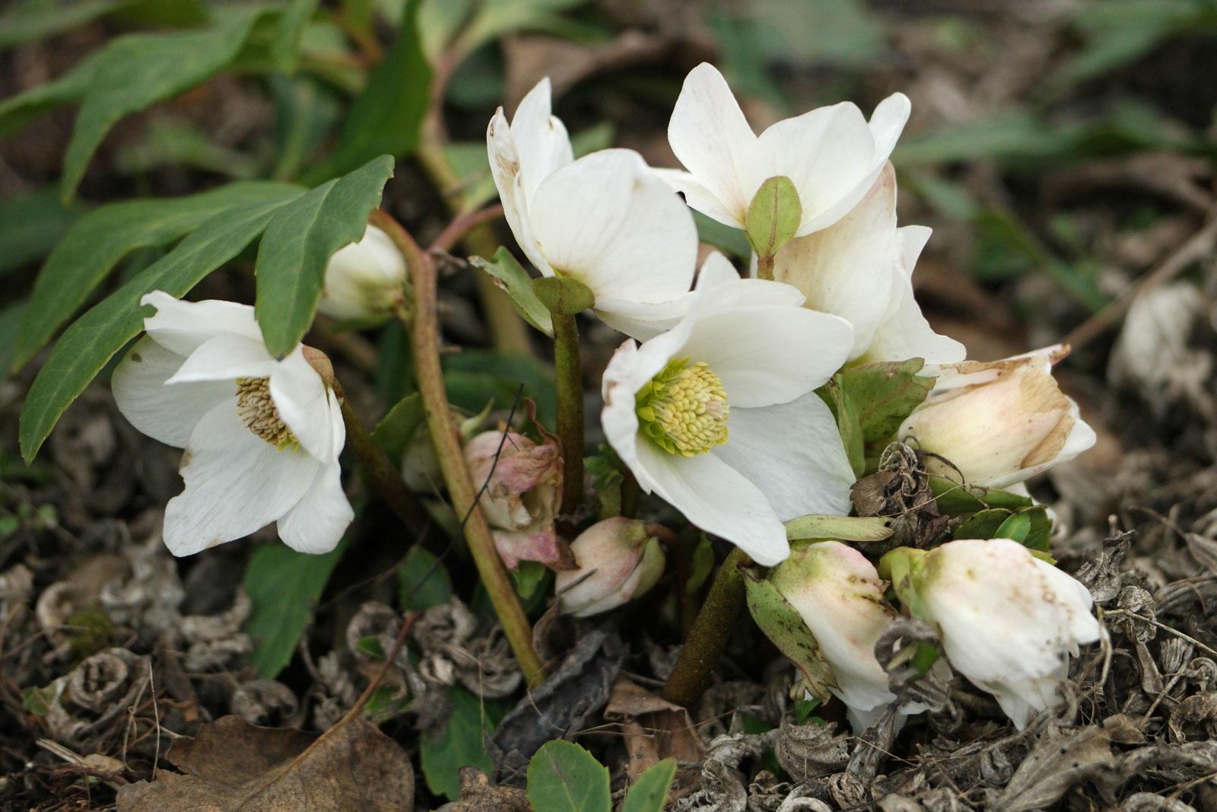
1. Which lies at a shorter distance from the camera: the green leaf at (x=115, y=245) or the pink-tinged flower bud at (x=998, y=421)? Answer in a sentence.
The green leaf at (x=115, y=245) and the pink-tinged flower bud at (x=998, y=421) differ in depth, and the closer of them is the pink-tinged flower bud.
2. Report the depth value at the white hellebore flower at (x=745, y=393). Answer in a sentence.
The white hellebore flower at (x=745, y=393) sits 27.3 centimeters from the camera.
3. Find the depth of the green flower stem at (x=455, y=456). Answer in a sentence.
Relative to the camera, the green flower stem at (x=455, y=456) sits at a depth of 29.3 centimeters.
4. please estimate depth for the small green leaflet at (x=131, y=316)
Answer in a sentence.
The small green leaflet at (x=131, y=316) has a depth from the camera of 27.2 centimeters.
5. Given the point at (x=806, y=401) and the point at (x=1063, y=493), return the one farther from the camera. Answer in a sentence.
Depth comparison of the point at (x=806, y=401) and the point at (x=1063, y=493): the farther is the point at (x=1063, y=493).
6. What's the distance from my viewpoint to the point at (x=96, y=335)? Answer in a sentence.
The point at (x=96, y=335) sits 27.4 centimeters from the camera.
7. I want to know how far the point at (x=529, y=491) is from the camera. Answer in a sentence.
The range from the camera to the point at (x=529, y=491) is 28.8 centimeters.
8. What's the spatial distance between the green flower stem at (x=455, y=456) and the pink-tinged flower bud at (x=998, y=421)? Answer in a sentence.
The straight-line distance between the green flower stem at (x=455, y=456) and the pink-tinged flower bud at (x=998, y=421) is 12.3 centimeters.
